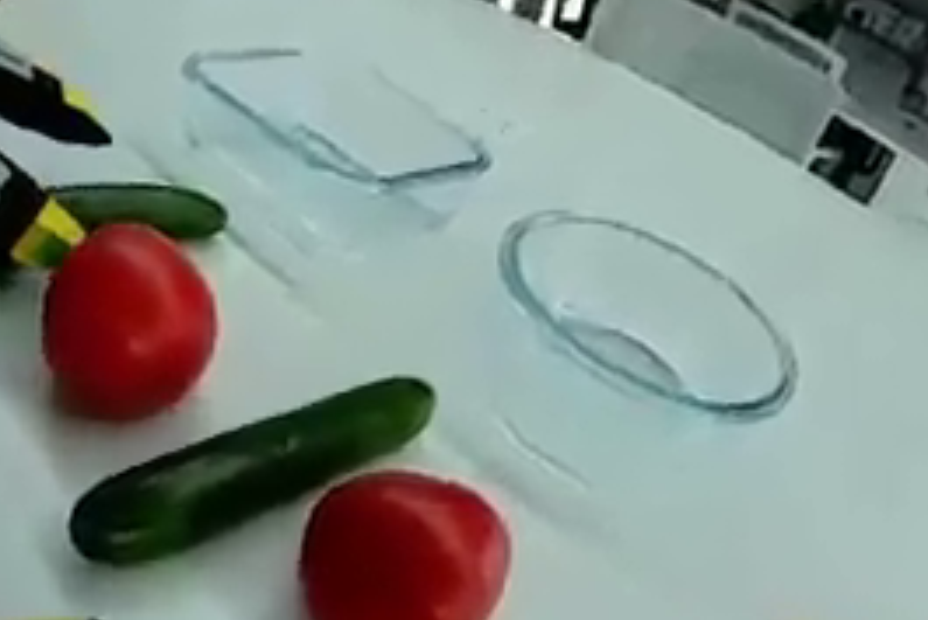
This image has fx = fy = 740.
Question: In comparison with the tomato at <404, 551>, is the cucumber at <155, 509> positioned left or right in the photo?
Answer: left

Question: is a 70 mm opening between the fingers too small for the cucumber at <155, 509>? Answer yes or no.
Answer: no

